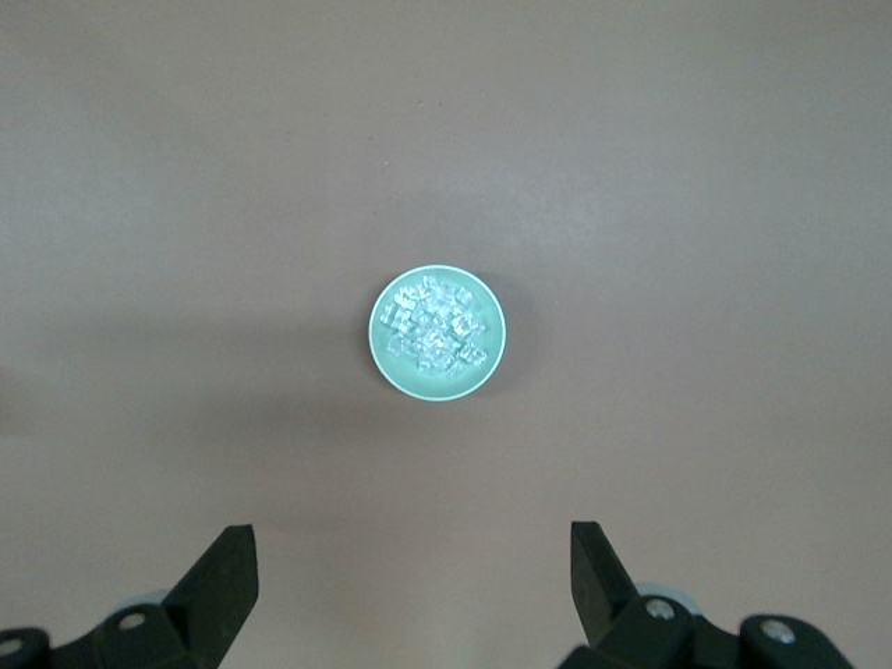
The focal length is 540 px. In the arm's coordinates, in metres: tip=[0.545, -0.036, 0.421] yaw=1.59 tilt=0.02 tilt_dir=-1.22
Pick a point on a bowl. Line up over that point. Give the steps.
Bowl: at (395, 349)
Where the gripper would land: (442, 346)
Error right in the image ≈ -0.050 m
Error up in the image ≈ -0.002 m
Image right, in the arm's axes = (cos(yaw), sin(yaw)) = (cos(1.59), sin(1.59)) = (-0.019, 1.000)
Image up, in the arm's axes = (-sin(yaw), cos(yaw)) = (-1.000, -0.019)
Move = error right · image right + error up · image up = -0.050 · (-0.019, 1.000) + (-0.002) · (-1.000, -0.019) = (0.003, -0.050) m
New position = tip + move = (0.545, -0.036) + (0.003, -0.050) = (0.548, -0.086) m
Distance to move = √(0.003² + (-0.050)²) = 0.050 m
Lined up before moving (within 0.02 m)? 0.050 ≥ 0.02, so no
